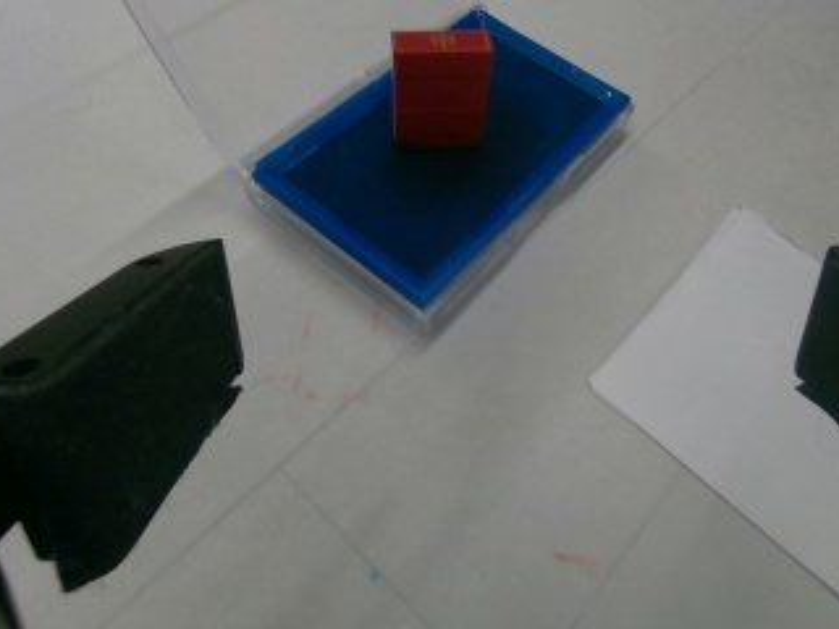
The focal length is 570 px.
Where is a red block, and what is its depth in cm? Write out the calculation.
Pixel: (444, 58)
Edges: (394, 89), (486, 89)
Apparent span = 486 - 394 = 92 px
Actual span ~ 3.1 cm
Depth = focal length * actual span / apparent span = 570 * 3.1 / 92 = 19.2 cm
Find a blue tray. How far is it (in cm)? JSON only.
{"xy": [412, 208], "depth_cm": 20.2}
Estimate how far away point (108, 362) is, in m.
0.06
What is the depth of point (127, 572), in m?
0.15
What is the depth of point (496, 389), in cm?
18.6
